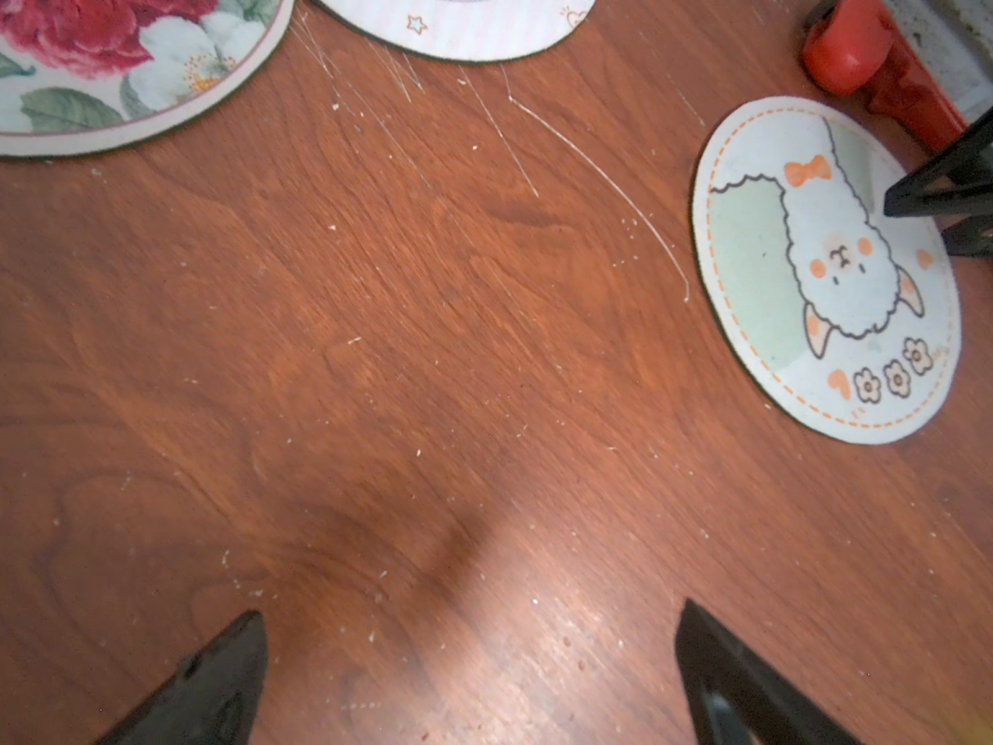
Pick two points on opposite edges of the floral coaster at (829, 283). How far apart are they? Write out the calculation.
Real span ≈ 17.7 cm
Opposite edges: (750, 103), (901, 436)
Span in pixels = √((901 − 750)² + (436 − 103)²) = 366 px
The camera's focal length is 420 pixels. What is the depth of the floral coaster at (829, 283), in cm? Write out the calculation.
Distance = focal length × real span / span in pixels = 420 × 17.7 / 366 = 20.3 cm
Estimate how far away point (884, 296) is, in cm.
22.1
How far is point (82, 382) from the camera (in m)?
0.124
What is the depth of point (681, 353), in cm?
18.1
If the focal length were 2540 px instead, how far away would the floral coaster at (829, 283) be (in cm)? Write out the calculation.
Distance = focal length × real span / span in pixels = 2540 × 17.7 / 366 = 122.8 cm
